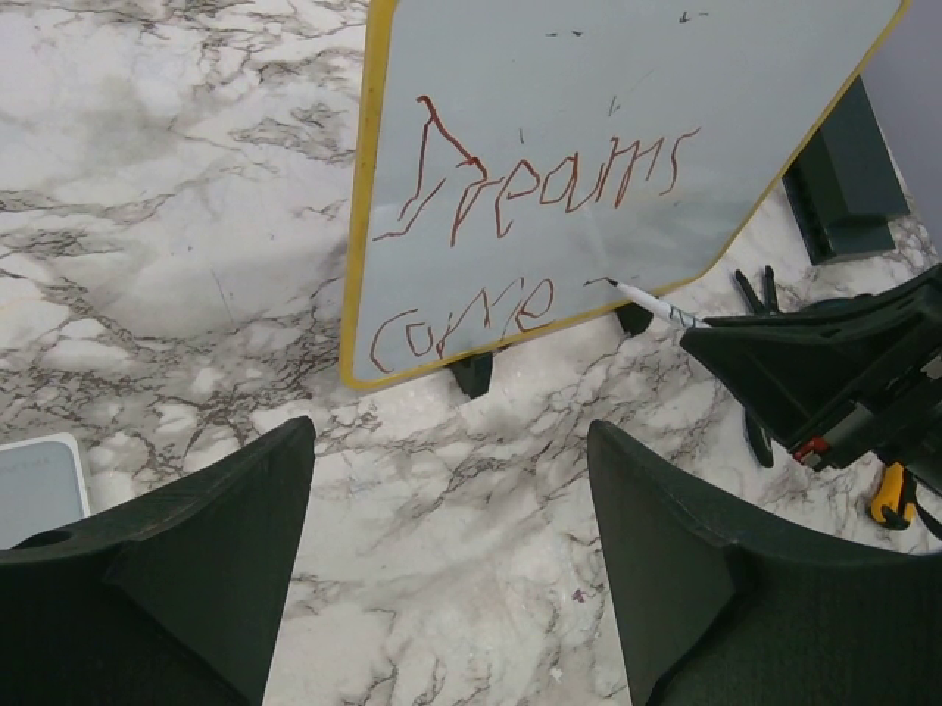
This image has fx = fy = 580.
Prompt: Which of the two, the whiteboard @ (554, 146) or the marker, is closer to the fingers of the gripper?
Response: whiteboard

